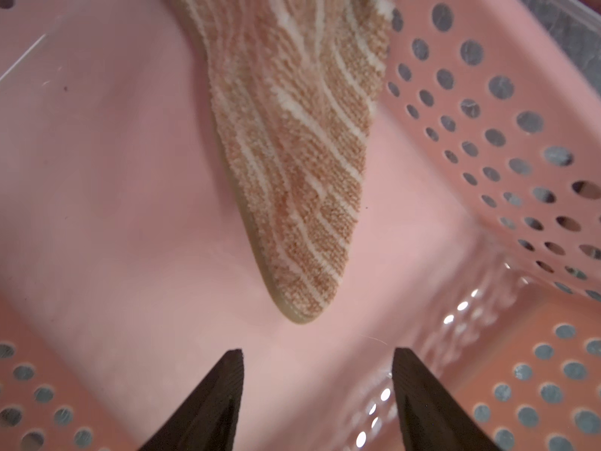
<question>Do you have the basket in sight?</question>
<answer>Yes.</answer>
